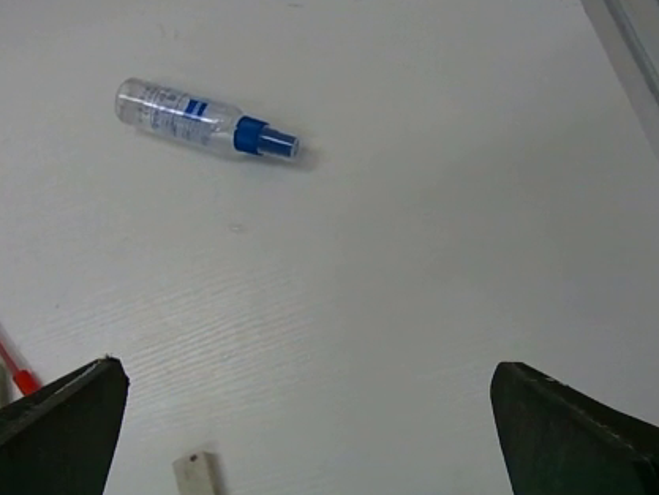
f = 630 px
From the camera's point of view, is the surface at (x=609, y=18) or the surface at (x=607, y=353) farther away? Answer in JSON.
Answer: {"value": "surface at (x=609, y=18)"}
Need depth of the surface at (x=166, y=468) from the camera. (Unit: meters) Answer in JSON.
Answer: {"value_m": 0.358}
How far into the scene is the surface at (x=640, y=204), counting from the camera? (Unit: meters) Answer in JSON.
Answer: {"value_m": 0.366}
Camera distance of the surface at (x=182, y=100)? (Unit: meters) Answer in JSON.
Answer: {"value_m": 0.404}
